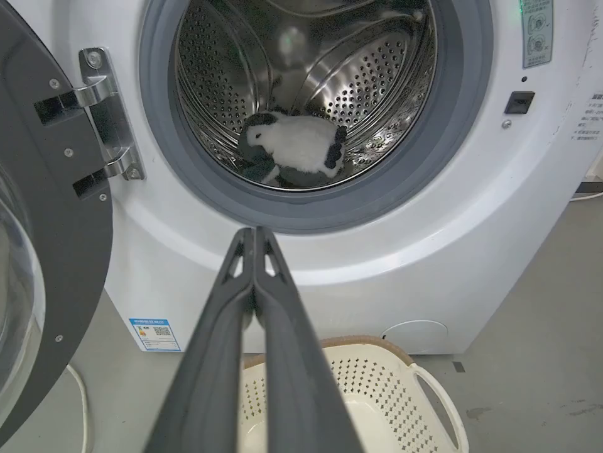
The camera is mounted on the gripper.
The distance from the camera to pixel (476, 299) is 49.9 cm.
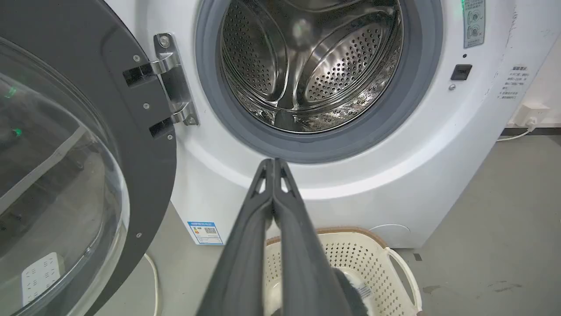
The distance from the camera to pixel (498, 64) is 27.8 cm.
